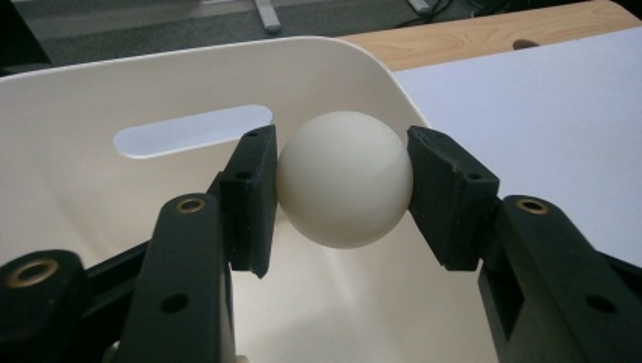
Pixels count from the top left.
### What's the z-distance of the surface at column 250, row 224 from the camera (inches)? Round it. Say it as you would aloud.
Three inches.

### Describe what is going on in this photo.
A dark gripper is holding a smooth, off-white round object between its jaws. Below and behind it is an open white bin with a slot cut in its side. A wooden surface with a white sheet on it is to the right, and a grey floor is visible at the top.

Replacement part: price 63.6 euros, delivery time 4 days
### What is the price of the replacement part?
63.6 euros

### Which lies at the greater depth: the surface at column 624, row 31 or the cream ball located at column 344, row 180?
The surface at column 624, row 31.

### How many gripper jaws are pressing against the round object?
Two jaws are pressing against it.

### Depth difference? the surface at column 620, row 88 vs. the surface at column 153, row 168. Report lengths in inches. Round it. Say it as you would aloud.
Nine inches.

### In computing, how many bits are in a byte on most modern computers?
Eight bits

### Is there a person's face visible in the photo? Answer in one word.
No

